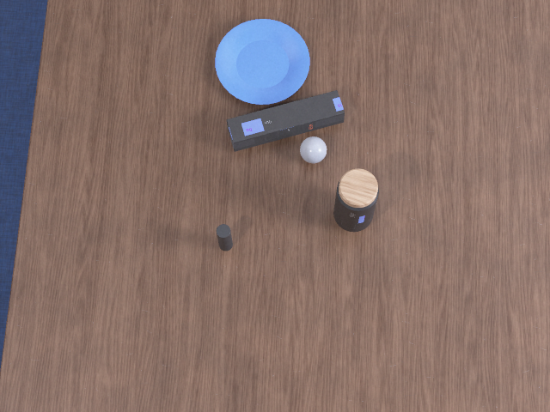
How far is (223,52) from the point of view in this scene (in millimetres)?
1765

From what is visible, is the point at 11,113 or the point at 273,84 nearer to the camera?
the point at 273,84

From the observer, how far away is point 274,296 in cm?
164.5

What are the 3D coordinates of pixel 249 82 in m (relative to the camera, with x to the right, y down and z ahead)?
(-0.042, -0.203, 1.756)

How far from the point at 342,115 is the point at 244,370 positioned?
1.424 feet

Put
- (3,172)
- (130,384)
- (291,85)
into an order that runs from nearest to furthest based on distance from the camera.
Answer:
(130,384), (291,85), (3,172)

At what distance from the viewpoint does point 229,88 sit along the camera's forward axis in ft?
5.716

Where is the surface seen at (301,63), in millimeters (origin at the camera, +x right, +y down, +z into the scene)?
(43, -235, 1758)

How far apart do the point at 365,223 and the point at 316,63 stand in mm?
302

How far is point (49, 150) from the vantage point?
1726mm

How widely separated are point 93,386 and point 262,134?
1.541ft

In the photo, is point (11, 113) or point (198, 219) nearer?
point (198, 219)

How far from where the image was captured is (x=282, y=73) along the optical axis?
5.779ft

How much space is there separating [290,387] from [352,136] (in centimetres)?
42.1

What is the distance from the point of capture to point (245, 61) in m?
1.769

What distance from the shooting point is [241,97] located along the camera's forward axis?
5.698 ft

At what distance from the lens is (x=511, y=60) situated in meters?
1.770

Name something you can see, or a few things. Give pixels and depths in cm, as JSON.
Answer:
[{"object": "ball", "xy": [313, 149], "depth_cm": 167.8}, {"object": "jar", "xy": [356, 200], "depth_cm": 155.5}]
